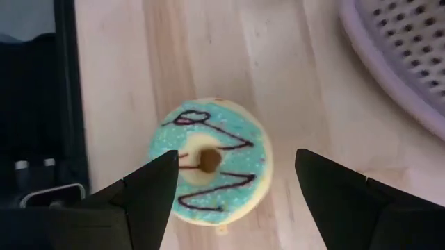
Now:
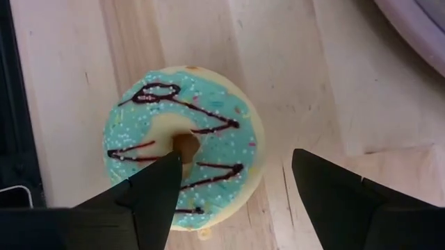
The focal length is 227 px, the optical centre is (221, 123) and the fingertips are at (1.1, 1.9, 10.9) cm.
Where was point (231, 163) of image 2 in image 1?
[246, 173]
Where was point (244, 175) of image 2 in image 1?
[255, 183]
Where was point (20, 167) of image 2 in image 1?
[76, 168]
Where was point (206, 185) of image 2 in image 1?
[226, 189]
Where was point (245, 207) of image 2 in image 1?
[254, 212]
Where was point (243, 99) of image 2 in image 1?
[257, 126]
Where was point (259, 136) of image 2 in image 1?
[268, 154]
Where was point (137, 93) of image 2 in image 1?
[177, 117]
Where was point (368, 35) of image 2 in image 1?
[356, 81]
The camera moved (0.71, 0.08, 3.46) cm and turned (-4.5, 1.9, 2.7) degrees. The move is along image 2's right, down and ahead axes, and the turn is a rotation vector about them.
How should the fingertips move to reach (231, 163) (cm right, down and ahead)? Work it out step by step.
Match in image 1: (246, 173)
Lens distortion: small, but there's too little parallax to triangulate reliably
Depth by eye ≈ 10.1 cm
Right of the camera = (x − centre x) × depth / focal length = (231 − 221) × 10.1 / 227 = 0.4 cm
Down from the camera = (y − centre y) × depth / focal length = (163 − 123) × 10.1 / 227 = 1.8 cm
From the fingertips = (right, down, depth) − fingertips = (0.4, 1.8, 10.1) − (1.1, 1.9, 10.9) = (-0.7, -0.1, -0.8) cm
Between the fingers? yes
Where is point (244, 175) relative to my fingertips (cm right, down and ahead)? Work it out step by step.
Match in image 1: (255, 183)
Lens distortion: small
Corrected for the turn = (255, 183) rotated by (4.5, -1.9, -2.7) degrees = (249, 163)
Parallax in y = 163 − 175 = -12 px
Pixels from centre = 163 − 123 = 40 px
Depth = (focal length × move down − pixels from centre × move ahead) / parallax = (227 × 0.08 − 40 × 3.46) / (-12) = (18.16 − 138.4) / (-12) = -120.24 / (-12) = 10.0 cm
Right of the camera = (x − centre x) × depth / focal length = (244 − 221) × 10.0 / 227 = 1.0 cm
Down from the camera = (y − centre y) × depth / focal length = (175 − 123) × 10.0 / 227 = 2.3 cm
From the fingertips = (right, down, depth) − fingertips = (1.0, 2.3, 10.0) − (1.1, 1.9, 10.9) = (-0.1, 0.4, -0.9) cm
Between the fingers? yes
